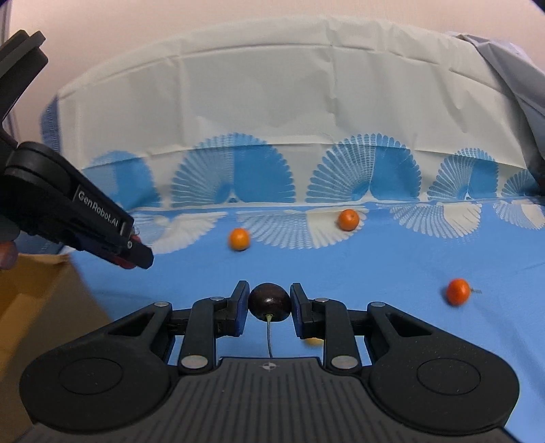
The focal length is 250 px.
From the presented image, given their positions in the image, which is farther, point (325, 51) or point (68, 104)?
point (68, 104)

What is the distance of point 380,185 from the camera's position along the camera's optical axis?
1.691 feet

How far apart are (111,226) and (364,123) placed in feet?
1.646

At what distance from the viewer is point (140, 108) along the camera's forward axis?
47.1 cm

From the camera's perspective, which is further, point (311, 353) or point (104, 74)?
point (104, 74)

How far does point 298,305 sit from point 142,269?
0.393 metres

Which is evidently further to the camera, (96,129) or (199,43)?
(96,129)

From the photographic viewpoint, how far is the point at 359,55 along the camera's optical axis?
1.380 feet

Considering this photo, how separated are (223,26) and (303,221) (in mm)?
459

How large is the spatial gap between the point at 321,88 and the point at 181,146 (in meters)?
0.315

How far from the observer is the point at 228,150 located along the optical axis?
503mm

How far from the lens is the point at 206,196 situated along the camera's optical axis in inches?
21.22

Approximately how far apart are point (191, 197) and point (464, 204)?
0.632m

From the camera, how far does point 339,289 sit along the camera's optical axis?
1.127 feet

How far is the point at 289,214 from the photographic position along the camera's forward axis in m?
0.512

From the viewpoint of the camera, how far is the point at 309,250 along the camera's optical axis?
1.378 ft

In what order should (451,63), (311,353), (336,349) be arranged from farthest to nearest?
(451,63) → (311,353) → (336,349)

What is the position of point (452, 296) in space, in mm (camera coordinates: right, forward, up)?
(252, 278, -95)

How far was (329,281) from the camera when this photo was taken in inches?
14.10

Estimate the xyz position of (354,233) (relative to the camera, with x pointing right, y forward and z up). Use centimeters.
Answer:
(15.4, 44.8, -0.9)

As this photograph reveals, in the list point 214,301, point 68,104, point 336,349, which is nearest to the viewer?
point 336,349

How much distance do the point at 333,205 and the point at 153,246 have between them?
37.9 centimetres

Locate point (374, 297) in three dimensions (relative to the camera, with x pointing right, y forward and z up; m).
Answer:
(0.143, 0.323, -0.095)
